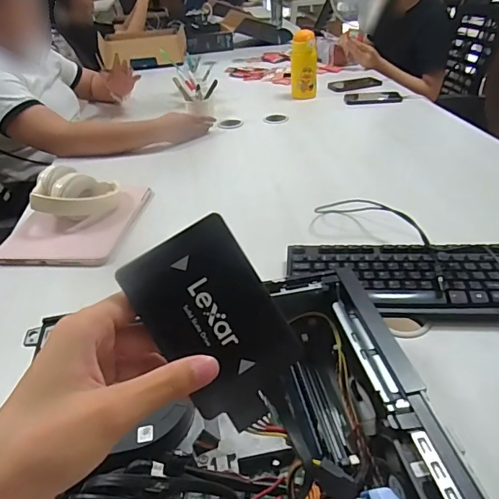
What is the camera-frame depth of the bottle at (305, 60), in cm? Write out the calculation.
Edge pixels: (303, 29), (303, 100)
Actual span across the view ≈ 20.6 cm
Apparent span = 100 − 29 = 71 px
Focal length ≈ 440 px
Distance from the camera = focal length × actual span ÷ apparent span = 440 × 20.6 ÷ 71 = 127.7 cm
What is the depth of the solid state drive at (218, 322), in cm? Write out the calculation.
Edge pixels: (158, 244), (264, 415)
Actual span across the view ≈ 11.6 cm
Apparent span = √((264 − 158)² + (415 − 244)²) = 201 px
Distance from the camera = focal length × actual span ÷ apparent span = 440 × 11.6 ÷ 201 = 25.4 cm
